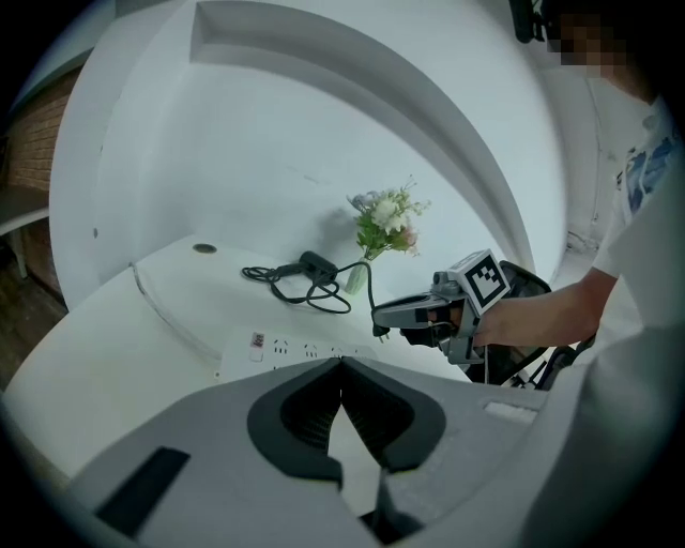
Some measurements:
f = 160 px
What is the depth value of the spot at pixel (221, 313)? (Unit: cm) Roughly is fine. Say it as you would aloud.
twenty-four centimetres

Which one is more in the foreground, the spot at pixel (206, 376) or the spot at pixel (247, 223)?
the spot at pixel (206, 376)

depth from camera for the spot at pixel (490, 321)
(Unit: cm) Roughly is fine. Say it as you would aloud.
seventeen centimetres

The spot at pixel (253, 330) and the spot at pixel (297, 352): distance? (Unit: cm) Roughly is fine. Say it as you would aloud.
seven centimetres

Roughly how much farther back than the spot at pixel (253, 330) is the spot at pixel (329, 136)? (Unit: cm) Roughly is fine. Say it as you would aloud.
twenty-three centimetres

camera to the spot at pixel (297, 352) distance pls
(Unit: cm) Roughly is fine. Say it as you would aloud.
twenty centimetres

